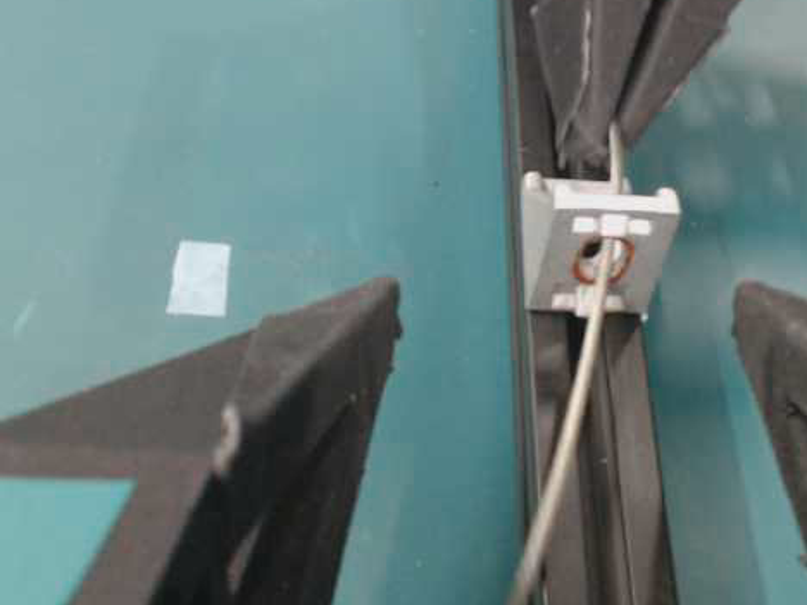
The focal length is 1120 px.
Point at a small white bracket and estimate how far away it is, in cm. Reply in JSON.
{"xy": [569, 214], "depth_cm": 16.7}
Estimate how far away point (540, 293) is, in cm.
18.2
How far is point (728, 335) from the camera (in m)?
0.236
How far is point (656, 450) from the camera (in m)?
0.174
